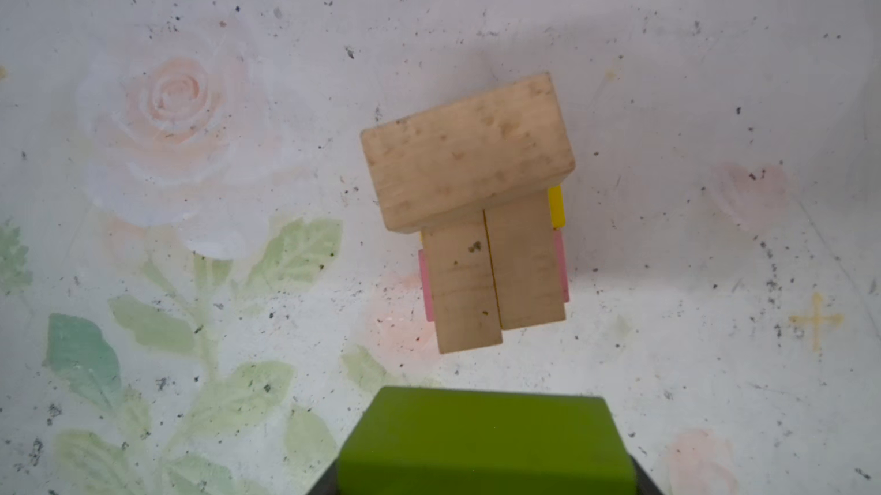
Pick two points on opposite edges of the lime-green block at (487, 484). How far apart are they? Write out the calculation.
Physical size ≈ 6.0 cm
Opposite edges: (338, 484), (634, 484)
Apparent size = 634 − 338 = 296 px
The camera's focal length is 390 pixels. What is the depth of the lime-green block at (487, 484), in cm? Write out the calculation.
Distance from the camera = focal length × physical size ÷ apparent size = 390 × 6.0 ÷ 296 = 7.9 cm
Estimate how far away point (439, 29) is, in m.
0.188
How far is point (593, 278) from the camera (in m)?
0.189
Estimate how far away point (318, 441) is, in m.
0.191
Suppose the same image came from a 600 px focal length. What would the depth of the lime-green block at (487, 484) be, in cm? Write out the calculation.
Distance from the camera = focal length × physical size ÷ apparent size = 600 × 6.0 ÷ 296 = 12.2 cm
